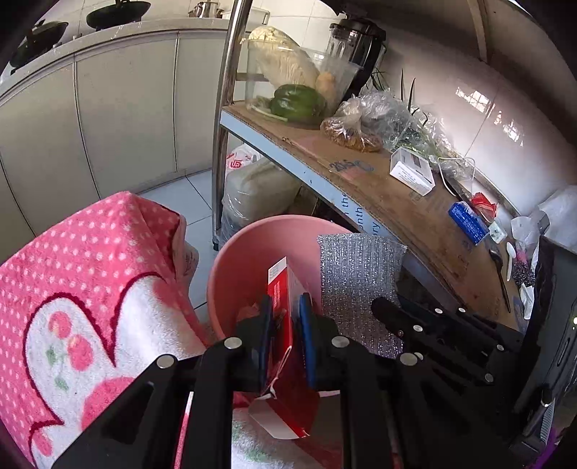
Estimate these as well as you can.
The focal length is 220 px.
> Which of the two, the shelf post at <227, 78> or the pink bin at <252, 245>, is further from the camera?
Farther: the shelf post
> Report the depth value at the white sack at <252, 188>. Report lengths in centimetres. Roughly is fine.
Approximately 49 centimetres.
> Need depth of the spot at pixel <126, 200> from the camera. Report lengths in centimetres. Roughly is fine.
I'd estimate 20 centimetres.
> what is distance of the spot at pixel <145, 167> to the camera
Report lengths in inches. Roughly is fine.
Somewhere near 31 inches.
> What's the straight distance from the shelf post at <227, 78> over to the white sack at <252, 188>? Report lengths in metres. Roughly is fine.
I'd say 0.26 metres.
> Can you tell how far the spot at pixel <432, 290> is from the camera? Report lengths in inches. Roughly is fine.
Estimated at 9 inches.
